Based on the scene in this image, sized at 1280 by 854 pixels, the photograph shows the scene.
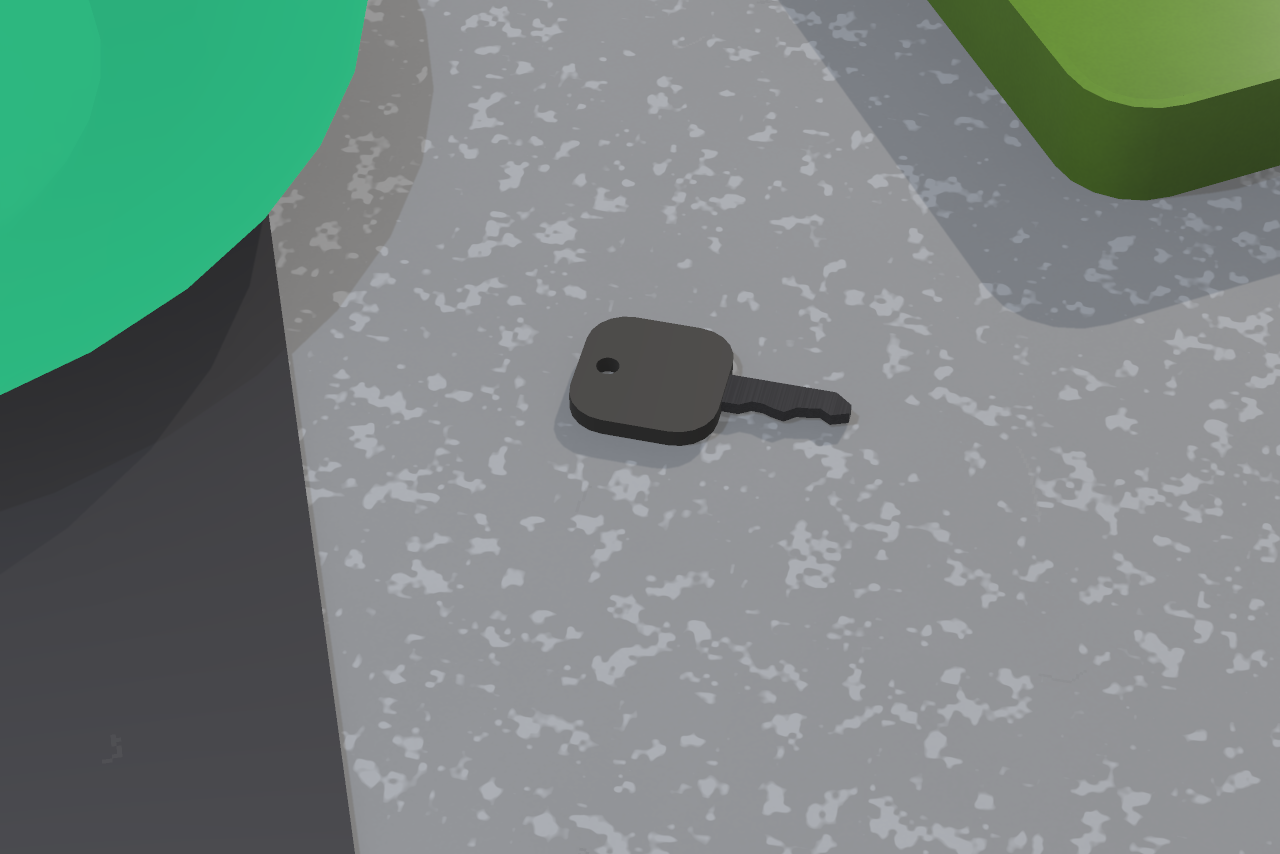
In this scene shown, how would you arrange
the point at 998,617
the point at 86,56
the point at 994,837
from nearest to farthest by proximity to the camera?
the point at 994,837
the point at 998,617
the point at 86,56

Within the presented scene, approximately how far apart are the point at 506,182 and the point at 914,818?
0.520ft

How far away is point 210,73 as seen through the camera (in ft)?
1.90

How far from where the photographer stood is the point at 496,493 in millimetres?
526

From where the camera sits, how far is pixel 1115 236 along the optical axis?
57.1 centimetres

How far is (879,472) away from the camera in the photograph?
530mm

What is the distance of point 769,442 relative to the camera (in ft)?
1.75

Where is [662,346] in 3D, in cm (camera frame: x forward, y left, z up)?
(54.6, -0.4, 1.4)

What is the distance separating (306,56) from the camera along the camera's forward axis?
0.57 metres

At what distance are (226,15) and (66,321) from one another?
90mm

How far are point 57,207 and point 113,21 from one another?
0.178 feet

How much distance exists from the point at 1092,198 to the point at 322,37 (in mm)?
142

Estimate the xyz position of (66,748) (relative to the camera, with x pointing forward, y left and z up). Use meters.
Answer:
(0.486, 0.087, -0.049)

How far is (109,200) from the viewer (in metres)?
0.56

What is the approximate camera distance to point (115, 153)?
0.57m

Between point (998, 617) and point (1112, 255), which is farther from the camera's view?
point (1112, 255)

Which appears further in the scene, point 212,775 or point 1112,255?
point 1112,255

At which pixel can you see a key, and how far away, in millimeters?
[677,385], 539 millimeters
